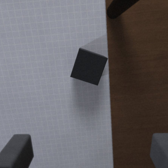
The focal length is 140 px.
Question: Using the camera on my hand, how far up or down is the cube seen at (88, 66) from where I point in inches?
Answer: up: 0.4 inches

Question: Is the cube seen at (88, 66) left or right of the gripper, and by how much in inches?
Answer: left: 0.1 inches

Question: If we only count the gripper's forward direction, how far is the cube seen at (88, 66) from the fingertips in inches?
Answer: 6.5 inches

